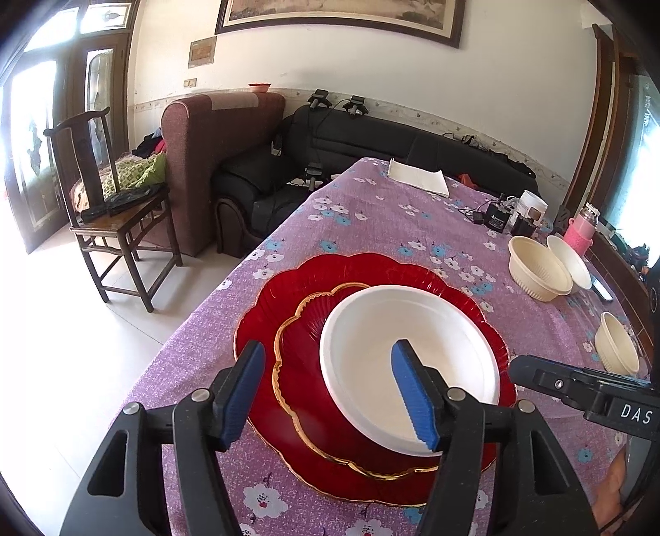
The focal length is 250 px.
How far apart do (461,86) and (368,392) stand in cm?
194.9

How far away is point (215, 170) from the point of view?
120.5 centimetres

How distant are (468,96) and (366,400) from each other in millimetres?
1952

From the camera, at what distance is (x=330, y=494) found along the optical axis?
83 millimetres

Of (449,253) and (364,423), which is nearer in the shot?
(364,423)

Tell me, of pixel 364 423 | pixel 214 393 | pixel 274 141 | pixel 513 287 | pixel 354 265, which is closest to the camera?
pixel 214 393

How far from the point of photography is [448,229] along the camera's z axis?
432mm

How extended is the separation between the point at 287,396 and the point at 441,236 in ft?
1.202

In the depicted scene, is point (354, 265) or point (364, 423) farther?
point (354, 265)

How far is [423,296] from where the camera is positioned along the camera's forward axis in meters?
0.193

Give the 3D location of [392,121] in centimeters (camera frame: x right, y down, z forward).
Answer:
(43.5, -105.9, 144.2)

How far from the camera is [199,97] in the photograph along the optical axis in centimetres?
85.3

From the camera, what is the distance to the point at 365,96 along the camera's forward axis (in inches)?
56.49

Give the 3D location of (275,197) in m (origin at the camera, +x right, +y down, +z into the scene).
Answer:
(-0.270, -0.408, 1.229)

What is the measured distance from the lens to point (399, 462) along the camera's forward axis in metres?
0.113

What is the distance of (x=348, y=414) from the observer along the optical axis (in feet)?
0.374

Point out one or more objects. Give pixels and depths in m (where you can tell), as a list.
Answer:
- purple flowered tablecloth (371, 223): 0.381 m
- pink bottle (579, 229)
- small cream bowl (616, 349)
- large red plate (268, 313): 0.172 m
- folded white cloth (418, 177): 0.655 m
- small gold-rimmed red plate (305, 371): 0.160 m

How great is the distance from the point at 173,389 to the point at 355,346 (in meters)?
0.132
